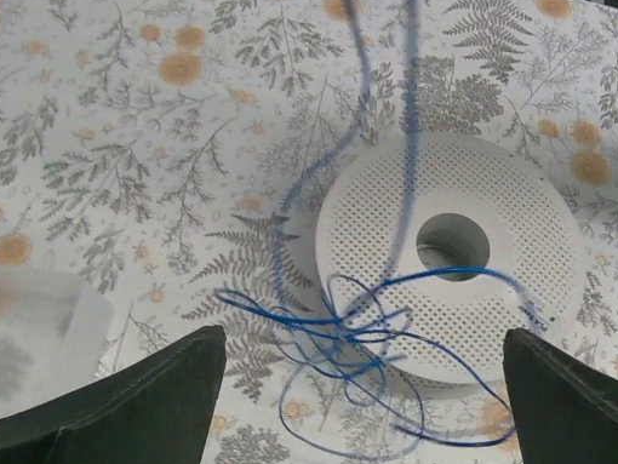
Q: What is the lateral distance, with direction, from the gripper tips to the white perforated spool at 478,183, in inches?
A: 3.3 inches right, more or less.
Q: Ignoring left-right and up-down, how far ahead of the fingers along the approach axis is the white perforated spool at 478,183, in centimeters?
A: About 23.0 centimeters.
